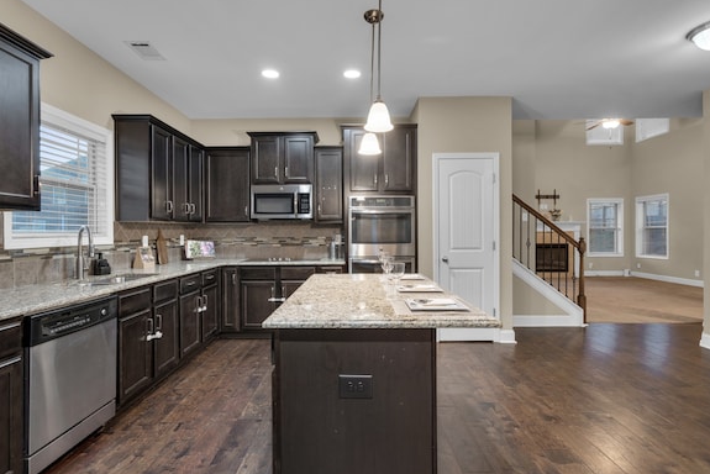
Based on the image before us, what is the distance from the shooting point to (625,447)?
2.22 metres

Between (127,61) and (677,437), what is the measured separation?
5025 mm

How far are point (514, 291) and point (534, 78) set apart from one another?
2624 millimetres

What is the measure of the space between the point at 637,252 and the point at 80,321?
1162 centimetres

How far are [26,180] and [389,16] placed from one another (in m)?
2.54

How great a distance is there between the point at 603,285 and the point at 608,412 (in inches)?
271

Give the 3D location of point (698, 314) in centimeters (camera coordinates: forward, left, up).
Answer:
(555, -498, -112)

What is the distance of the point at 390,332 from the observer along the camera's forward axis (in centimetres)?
151

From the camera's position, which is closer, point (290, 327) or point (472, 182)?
point (290, 327)

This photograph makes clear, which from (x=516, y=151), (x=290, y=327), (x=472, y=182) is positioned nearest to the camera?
(x=290, y=327)

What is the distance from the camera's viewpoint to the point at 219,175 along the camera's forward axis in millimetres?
4762

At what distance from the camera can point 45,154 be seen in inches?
107

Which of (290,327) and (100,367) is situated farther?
(100,367)

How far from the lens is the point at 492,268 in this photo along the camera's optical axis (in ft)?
14.1

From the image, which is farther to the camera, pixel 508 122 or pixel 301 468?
pixel 508 122

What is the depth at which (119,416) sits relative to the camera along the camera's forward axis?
2.54m

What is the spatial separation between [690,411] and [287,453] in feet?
9.47

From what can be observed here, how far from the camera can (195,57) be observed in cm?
328

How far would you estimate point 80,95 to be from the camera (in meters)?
3.02

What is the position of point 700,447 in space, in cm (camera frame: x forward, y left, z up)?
(223, -201, -123)

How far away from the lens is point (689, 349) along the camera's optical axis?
13.2ft

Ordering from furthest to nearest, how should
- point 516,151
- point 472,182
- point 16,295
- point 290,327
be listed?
point 516,151, point 472,182, point 16,295, point 290,327

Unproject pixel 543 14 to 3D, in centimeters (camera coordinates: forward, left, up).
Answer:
(269, -135, 159)
